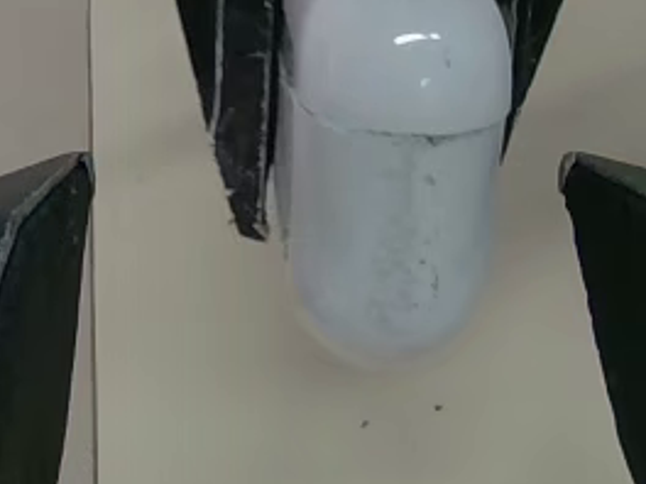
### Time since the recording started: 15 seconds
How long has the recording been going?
15 seconds

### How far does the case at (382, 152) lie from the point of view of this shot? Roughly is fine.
10 centimeters

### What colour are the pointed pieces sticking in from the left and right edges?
They are black.

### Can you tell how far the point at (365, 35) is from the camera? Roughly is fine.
10 centimeters

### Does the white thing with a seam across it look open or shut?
It looks shut.

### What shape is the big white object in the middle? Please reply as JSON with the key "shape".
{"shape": "capsule"}

